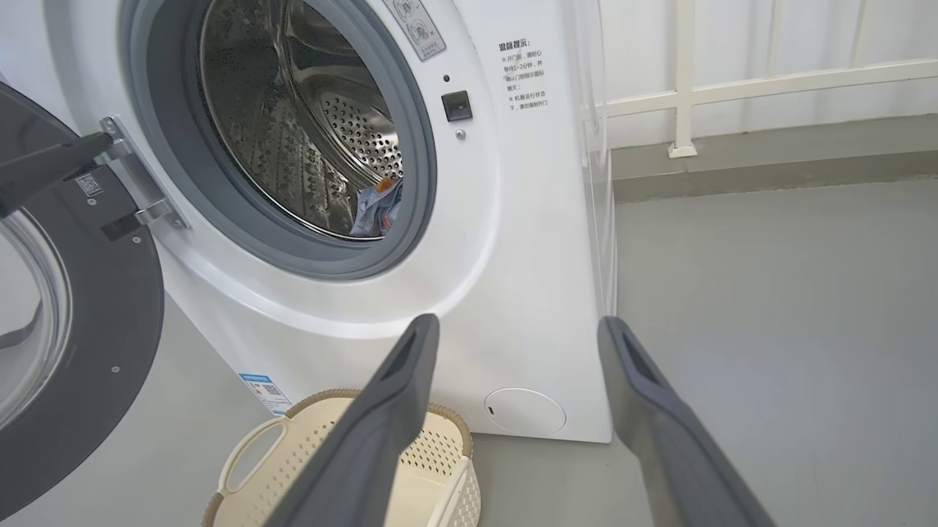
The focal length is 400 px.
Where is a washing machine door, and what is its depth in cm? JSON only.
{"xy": [103, 319], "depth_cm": 40.1}
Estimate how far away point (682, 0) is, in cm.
84.1
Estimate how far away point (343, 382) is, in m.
0.55
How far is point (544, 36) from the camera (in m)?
0.26
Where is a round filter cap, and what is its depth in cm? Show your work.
Position in the image: (523, 411)
Endpoints: (486, 409), (565, 415)
Span in pixels = √((565 − 486)² + (415 − 409)²) = 79 px
Actual span ≈ 9.7 cm
Depth = focal length × actual span / span in pixels = 400 × 9.7 / 79 = 49.1 cm
